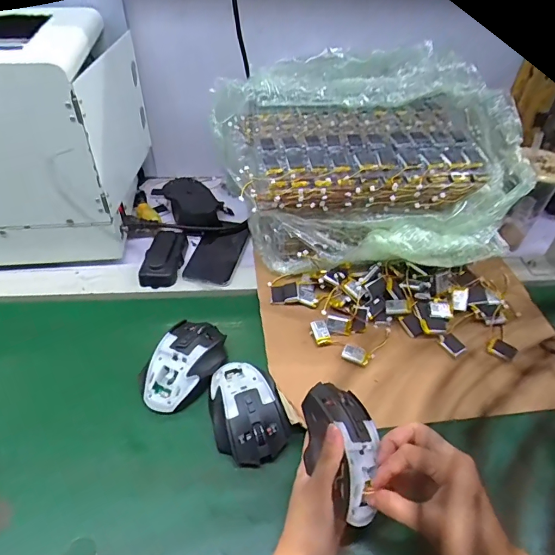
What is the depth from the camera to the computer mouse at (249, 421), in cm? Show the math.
Edge pixels: (247, 362), (247, 466)
Physical size across the line of sight ≈ 10.9 cm
Size in pixels = 466 − 362 = 104 px
Focal length ≈ 430 px
Distance from the camera = focal length × physical size / size in pixels = 430 × 10.9 / 104 = 45.1 cm
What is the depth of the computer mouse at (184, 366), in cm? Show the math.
Edge pixels: (214, 325), (150, 410)
Physical size across the line of sight ≈ 11.9 cm
Size in pixels = √((214 − 150)² + (410 − 325)²) = 106 px
Distance from the camera = focal length × physical size / size in pixels = 430 × 11.9 / 106 = 48.3 cm
